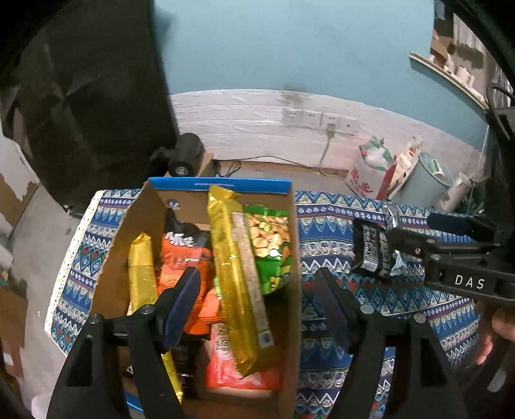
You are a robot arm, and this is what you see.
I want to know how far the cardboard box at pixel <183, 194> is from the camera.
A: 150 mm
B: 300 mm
B: 300 mm
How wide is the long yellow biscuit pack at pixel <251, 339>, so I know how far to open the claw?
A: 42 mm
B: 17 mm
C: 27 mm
A: 42 mm
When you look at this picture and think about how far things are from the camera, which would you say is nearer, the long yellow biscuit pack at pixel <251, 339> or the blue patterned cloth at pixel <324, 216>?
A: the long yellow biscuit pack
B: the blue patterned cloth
A: the long yellow biscuit pack
